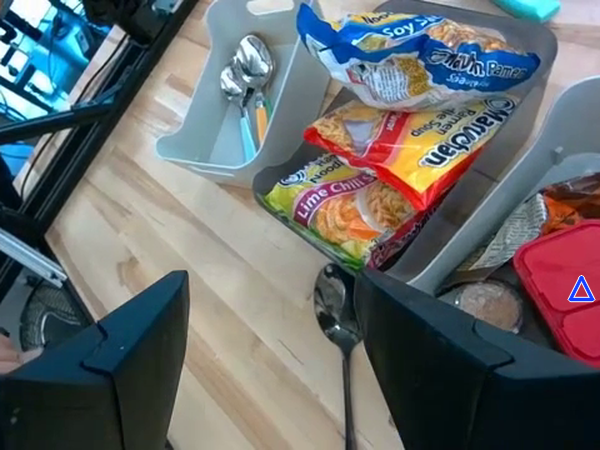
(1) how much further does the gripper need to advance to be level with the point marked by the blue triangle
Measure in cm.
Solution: 7.8cm
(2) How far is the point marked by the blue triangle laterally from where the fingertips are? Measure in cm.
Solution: 15.8cm to the right
